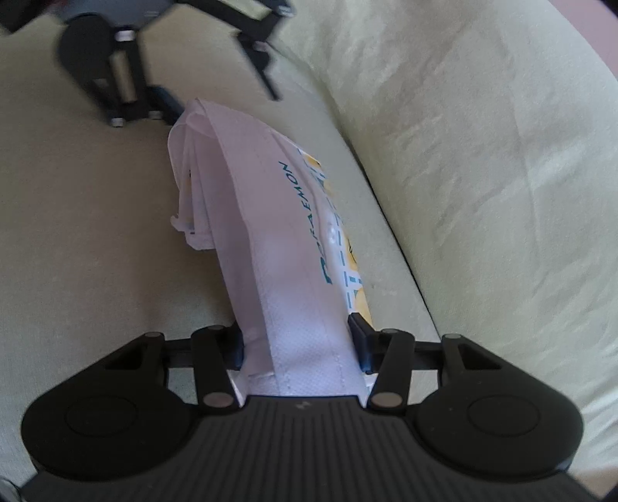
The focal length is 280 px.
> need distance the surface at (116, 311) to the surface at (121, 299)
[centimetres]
0.7cm
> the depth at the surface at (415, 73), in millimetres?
290mm
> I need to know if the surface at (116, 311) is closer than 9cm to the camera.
Nope
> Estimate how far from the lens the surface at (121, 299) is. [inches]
4.7in
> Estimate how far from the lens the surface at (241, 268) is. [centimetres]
10.8cm
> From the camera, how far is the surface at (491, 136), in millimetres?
245mm
